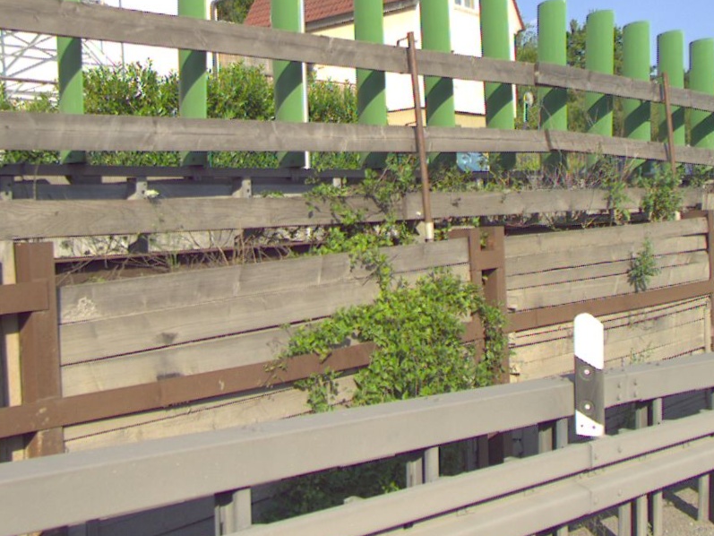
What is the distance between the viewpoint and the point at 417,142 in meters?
5.17

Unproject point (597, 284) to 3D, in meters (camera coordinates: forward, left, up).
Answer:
(6.16, -1.56, -0.10)

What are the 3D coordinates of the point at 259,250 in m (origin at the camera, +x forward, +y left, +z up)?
(4.35, 0.49, 0.08)

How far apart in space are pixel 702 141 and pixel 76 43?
21.8ft

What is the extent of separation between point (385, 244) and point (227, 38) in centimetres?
131

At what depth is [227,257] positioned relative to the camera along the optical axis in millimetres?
4178

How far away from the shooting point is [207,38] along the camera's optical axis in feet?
13.3

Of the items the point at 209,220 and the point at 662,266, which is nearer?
the point at 209,220

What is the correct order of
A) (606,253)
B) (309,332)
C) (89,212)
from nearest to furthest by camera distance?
1. (89,212)
2. (309,332)
3. (606,253)

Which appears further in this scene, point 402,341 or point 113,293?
point 402,341

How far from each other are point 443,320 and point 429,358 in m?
0.25

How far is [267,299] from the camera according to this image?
4.01 m

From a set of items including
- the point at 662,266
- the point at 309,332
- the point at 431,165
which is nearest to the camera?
the point at 309,332

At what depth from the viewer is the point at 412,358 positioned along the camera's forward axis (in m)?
4.47

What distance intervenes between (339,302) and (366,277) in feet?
0.80

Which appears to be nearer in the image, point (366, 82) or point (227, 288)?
point (227, 288)

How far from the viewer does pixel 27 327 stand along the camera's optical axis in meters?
3.23

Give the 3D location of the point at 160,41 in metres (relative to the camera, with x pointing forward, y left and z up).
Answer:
(3.88, 0.88, 0.97)

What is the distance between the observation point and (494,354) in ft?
17.1

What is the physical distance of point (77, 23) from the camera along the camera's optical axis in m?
3.54

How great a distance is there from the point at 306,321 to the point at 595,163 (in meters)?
3.76

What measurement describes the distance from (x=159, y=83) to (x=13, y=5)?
11042mm

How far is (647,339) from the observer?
6.56 metres
